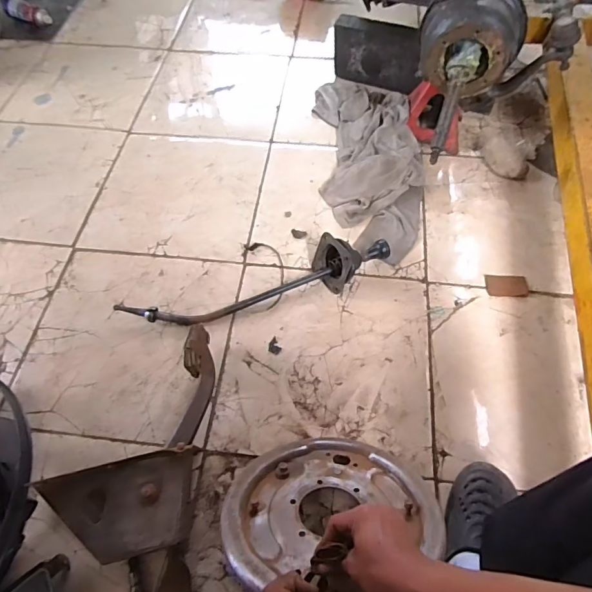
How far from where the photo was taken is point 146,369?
790 millimetres

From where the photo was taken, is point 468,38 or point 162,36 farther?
point 162,36

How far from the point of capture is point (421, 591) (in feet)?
1.26

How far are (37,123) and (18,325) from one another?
55.5cm

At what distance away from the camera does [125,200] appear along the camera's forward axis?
3.196 feet

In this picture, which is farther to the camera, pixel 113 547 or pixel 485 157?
pixel 485 157

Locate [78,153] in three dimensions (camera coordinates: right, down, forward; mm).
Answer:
(-537, -354, 1037)

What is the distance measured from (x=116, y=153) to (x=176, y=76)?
1.028 feet

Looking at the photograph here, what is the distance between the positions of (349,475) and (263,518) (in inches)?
5.89

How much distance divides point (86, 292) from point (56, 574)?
0.49 metres

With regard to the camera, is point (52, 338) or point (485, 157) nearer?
point (52, 338)

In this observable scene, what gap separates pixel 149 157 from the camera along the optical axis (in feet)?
3.39

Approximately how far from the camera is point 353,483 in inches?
24.98

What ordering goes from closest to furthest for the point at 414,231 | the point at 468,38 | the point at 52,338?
the point at 468,38 < the point at 52,338 < the point at 414,231

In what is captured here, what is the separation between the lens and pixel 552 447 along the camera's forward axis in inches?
28.22

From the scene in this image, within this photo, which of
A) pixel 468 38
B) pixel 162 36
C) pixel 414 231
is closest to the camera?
pixel 468 38

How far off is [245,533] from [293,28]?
141.9cm

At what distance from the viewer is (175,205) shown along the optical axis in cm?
97.7

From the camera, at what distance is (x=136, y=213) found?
96.3cm

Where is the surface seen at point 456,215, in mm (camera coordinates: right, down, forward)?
(373, -188, 971)

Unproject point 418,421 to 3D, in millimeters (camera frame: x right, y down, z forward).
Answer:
(219, 224, 748)

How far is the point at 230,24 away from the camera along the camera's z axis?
131.4 cm
